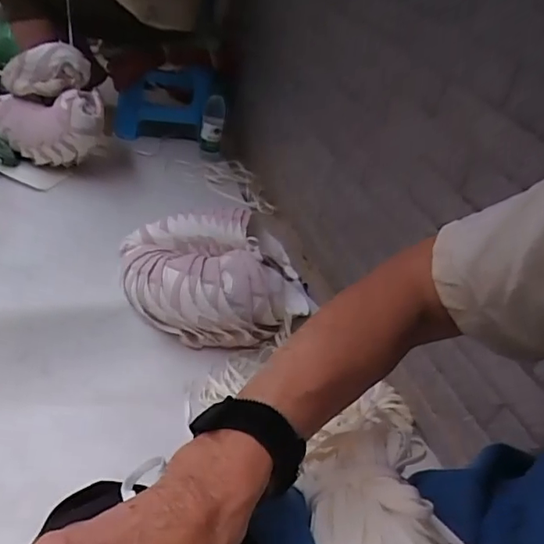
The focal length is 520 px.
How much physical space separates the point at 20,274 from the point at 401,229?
862 mm

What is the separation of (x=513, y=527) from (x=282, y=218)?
3.747 feet

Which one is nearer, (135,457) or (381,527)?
(381,527)

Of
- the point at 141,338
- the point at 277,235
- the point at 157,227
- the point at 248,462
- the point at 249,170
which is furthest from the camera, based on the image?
the point at 249,170

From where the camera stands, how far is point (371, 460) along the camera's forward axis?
0.35m

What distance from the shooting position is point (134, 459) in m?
0.82

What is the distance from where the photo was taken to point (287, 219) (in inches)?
54.56

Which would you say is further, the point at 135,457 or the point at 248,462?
the point at 135,457

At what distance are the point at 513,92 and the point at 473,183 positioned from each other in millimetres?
136

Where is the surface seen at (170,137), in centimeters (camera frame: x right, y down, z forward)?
(-35.0, -46.0, 177.7)

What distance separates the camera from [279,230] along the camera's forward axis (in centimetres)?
133.9

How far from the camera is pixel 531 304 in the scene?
289 millimetres

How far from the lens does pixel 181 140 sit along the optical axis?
1772mm

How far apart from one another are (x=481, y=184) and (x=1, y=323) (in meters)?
0.81

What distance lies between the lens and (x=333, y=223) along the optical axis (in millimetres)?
1353

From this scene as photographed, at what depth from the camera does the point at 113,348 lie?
945 millimetres

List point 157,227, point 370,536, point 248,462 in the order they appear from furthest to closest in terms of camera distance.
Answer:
point 157,227, point 370,536, point 248,462

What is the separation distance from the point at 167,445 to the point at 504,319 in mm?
673

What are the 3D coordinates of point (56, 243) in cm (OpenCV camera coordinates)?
(-59.7, -7.9, 143.6)

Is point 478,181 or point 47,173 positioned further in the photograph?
point 47,173

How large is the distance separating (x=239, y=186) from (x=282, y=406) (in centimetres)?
136.6

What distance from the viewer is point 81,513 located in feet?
1.14

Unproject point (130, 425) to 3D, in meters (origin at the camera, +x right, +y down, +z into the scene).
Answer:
(-0.234, 0.254, 0.858)
